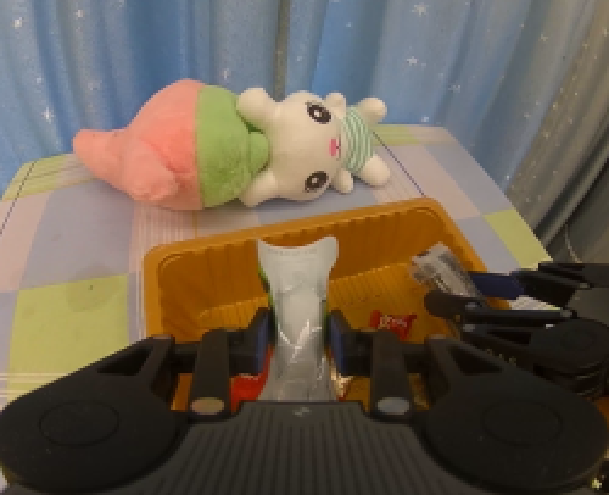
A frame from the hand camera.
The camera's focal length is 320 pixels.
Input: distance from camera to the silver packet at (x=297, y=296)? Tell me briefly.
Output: Looks like 5.8 inches.
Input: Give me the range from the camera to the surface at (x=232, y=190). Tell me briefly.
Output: 11.8 inches from the camera.
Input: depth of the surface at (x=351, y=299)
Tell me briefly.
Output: Depth: 11.6 inches.
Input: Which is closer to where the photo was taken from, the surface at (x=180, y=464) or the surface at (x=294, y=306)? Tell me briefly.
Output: The surface at (x=180, y=464) is closer.
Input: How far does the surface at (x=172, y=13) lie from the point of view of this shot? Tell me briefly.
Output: Looks like 15.3 inches.
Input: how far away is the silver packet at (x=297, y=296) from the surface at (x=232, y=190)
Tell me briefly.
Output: Around 7.3 inches, point to point.
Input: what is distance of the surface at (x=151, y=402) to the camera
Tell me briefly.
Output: 2.3 inches from the camera.
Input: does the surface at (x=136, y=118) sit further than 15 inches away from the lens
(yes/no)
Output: no
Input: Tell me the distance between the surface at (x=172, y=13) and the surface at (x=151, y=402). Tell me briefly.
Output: 22.4 inches or so.
